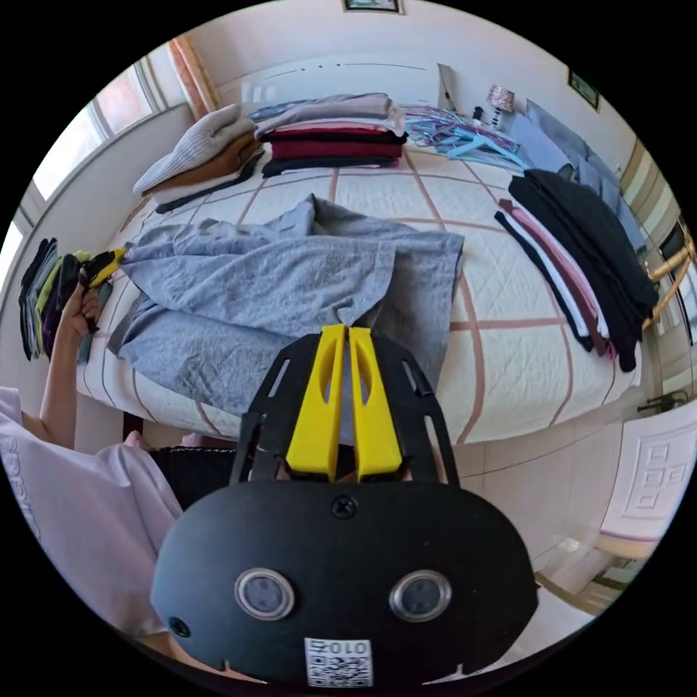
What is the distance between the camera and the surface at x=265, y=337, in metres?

approx. 0.212 metres

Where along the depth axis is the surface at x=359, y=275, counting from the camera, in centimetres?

approx. 20.0 centimetres

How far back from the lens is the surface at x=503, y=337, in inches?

approx. 8.1 inches

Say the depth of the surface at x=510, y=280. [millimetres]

approx. 224 millimetres

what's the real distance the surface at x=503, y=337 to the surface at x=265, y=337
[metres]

approx. 0.282 metres

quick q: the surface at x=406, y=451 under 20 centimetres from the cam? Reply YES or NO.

YES

